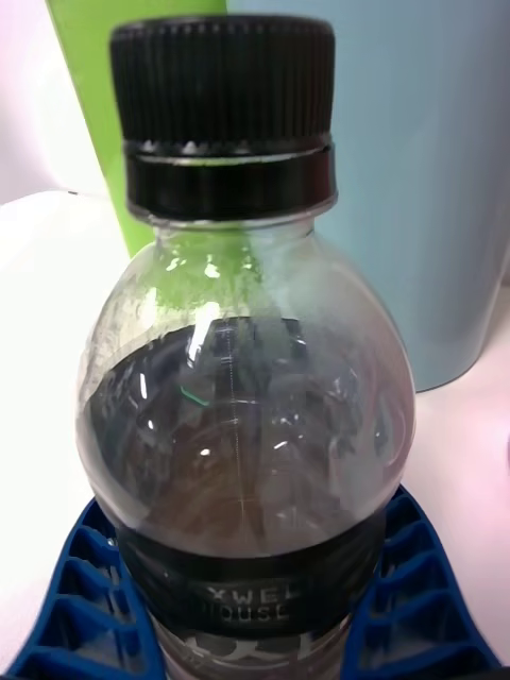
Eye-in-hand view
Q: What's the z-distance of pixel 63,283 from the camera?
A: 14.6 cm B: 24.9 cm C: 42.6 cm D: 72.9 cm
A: C
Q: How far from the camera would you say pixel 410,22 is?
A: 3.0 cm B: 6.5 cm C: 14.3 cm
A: C
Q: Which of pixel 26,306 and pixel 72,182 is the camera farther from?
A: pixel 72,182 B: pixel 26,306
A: A
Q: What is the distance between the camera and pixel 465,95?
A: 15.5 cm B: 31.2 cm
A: A
